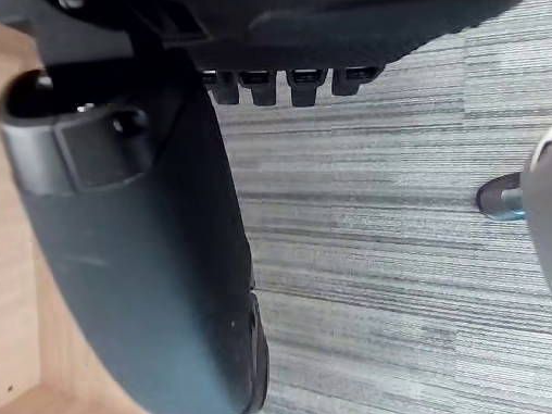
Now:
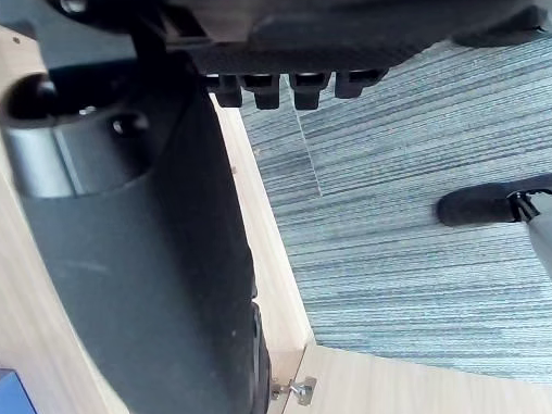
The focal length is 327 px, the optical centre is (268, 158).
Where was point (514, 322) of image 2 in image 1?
out of view
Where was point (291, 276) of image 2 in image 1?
hidden
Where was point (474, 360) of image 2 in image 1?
out of view
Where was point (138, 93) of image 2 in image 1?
on the gripper
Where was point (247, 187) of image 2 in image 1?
hidden
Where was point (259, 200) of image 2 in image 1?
hidden
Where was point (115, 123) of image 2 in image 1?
on the gripper
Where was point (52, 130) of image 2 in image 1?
on the gripper
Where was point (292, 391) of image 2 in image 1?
out of view
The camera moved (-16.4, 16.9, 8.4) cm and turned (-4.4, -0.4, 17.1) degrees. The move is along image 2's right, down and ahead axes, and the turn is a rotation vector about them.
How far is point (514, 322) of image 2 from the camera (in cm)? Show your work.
Match in image 1: out of view, so can't triangulate
Estimated depth ≈ 58.7 cm
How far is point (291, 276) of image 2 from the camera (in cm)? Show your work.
Match in image 1: hidden, so can't triangulate
Estimated depth ≈ 71.9 cm
